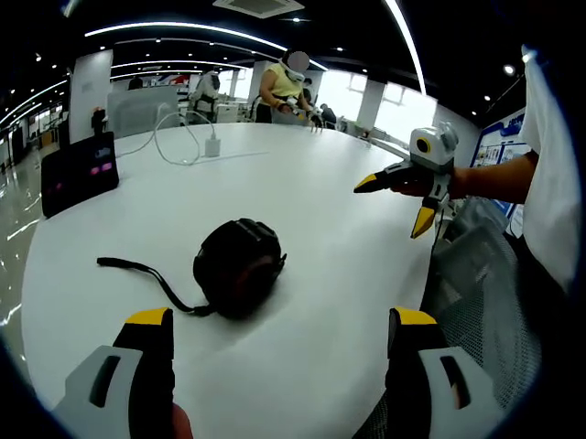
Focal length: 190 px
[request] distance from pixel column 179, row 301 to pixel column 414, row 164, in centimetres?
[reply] My estimate is 39.7 cm.
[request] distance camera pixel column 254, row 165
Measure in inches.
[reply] It's roughly 20.9 in from the lens.
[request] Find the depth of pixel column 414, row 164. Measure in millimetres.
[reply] Maybe 278 mm.
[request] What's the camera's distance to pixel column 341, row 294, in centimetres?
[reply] Its depth is about 23.3 cm.
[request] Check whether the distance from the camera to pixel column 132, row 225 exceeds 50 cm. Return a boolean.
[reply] false
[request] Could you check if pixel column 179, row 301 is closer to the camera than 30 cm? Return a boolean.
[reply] true
